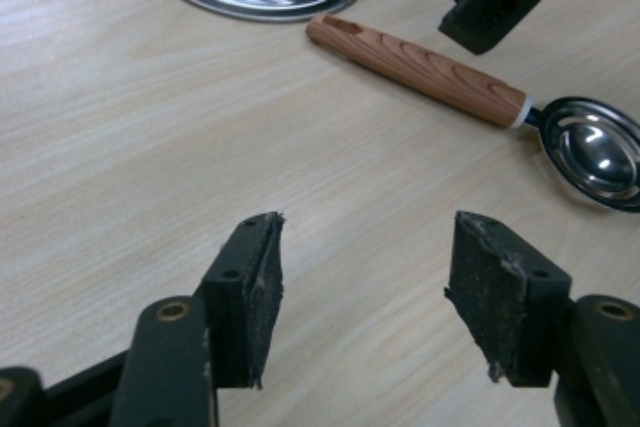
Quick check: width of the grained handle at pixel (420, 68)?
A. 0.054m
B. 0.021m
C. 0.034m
B
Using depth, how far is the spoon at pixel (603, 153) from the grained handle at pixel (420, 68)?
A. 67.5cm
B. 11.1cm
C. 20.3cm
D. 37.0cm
B
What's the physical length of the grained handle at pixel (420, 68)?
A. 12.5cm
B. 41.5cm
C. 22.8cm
A
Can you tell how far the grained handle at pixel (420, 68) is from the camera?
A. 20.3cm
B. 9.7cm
A
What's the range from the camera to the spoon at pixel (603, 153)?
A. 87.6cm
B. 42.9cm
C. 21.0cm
C
